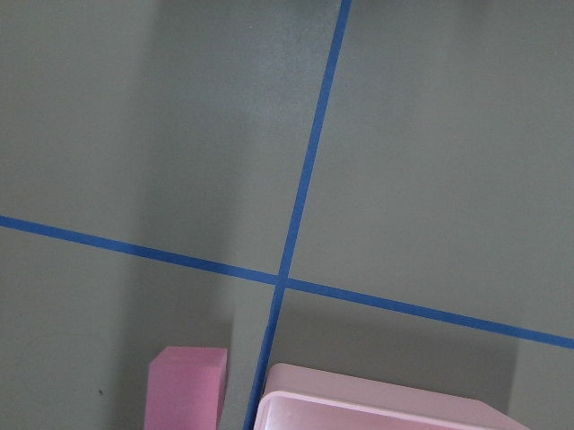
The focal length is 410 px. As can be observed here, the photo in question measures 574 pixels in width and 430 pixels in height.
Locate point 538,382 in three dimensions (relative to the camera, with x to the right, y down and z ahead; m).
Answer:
(0.261, 0.176, 0.428)

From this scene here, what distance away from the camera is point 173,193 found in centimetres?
41.6

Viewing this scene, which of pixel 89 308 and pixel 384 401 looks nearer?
pixel 384 401

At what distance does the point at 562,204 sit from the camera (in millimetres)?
436

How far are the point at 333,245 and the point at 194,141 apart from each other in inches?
6.91

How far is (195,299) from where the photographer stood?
41.3 cm

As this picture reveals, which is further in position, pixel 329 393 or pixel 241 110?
pixel 241 110

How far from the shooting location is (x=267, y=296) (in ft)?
1.367

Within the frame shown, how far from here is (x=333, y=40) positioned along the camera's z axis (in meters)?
0.430

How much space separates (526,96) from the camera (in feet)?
1.438

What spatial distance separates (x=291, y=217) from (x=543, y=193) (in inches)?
10.58

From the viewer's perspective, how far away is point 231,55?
42.4 cm

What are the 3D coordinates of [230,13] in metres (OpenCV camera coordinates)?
(-0.059, -0.206, 0.425)

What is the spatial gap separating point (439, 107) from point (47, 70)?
1.318ft

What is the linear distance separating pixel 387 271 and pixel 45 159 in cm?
36.1

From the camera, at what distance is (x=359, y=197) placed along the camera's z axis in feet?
1.395

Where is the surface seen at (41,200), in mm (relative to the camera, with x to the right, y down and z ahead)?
(-243, -13, 409)

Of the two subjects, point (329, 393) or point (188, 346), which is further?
point (188, 346)

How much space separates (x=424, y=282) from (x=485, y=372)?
0.368ft

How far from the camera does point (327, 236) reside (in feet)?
1.385

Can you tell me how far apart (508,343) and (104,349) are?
40.9cm
